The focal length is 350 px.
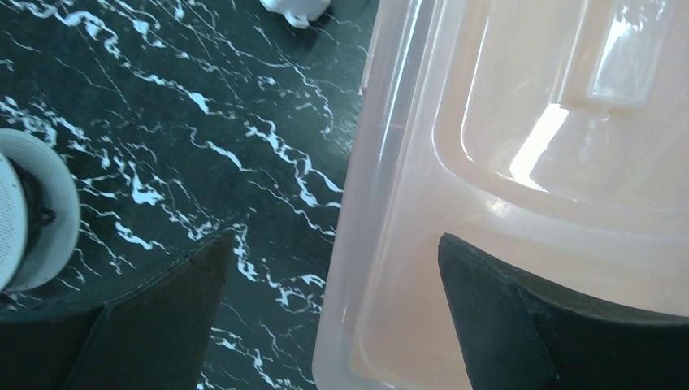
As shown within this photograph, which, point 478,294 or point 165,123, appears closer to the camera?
point 478,294

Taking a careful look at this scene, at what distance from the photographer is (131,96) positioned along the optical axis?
1.306 ft

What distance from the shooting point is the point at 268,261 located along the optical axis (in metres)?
0.387

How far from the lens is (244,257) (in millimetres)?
391

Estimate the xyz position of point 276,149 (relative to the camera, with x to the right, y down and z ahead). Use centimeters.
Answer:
(-6.6, -5.3, 37.8)

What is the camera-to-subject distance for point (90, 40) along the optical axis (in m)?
0.401

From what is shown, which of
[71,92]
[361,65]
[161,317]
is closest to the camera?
[161,317]

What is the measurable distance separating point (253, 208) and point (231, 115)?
0.104 metres

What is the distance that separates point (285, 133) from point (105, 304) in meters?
0.316

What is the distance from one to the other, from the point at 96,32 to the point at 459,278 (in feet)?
1.565

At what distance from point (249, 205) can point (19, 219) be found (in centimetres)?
23.0

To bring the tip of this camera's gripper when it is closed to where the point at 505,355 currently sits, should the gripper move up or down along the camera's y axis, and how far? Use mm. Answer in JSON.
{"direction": "down", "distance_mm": 23}

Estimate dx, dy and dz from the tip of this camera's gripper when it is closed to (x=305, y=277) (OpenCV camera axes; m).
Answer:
(-0.033, 0.068, 0.233)

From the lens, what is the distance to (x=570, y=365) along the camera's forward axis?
0.066 metres

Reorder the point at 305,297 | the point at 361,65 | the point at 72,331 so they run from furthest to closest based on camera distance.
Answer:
the point at 305,297, the point at 361,65, the point at 72,331

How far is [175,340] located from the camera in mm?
102

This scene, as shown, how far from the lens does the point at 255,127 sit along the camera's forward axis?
1.245ft

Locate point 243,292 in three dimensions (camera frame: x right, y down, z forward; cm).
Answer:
(-10.6, 10.5, 39.3)

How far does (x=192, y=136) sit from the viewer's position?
0.390 m

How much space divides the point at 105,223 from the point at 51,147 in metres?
0.114

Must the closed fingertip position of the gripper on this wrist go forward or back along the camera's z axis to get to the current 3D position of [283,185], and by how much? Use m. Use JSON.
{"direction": "forward", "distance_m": 0.230}

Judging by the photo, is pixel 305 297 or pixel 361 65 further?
pixel 305 297

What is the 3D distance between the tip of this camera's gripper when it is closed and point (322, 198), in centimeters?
22.6

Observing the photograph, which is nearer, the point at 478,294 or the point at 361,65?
the point at 478,294

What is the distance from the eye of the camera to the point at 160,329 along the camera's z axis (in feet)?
0.305

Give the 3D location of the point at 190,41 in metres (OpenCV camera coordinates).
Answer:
(-0.163, -0.172, 0.384)

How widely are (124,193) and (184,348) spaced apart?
1.193 ft
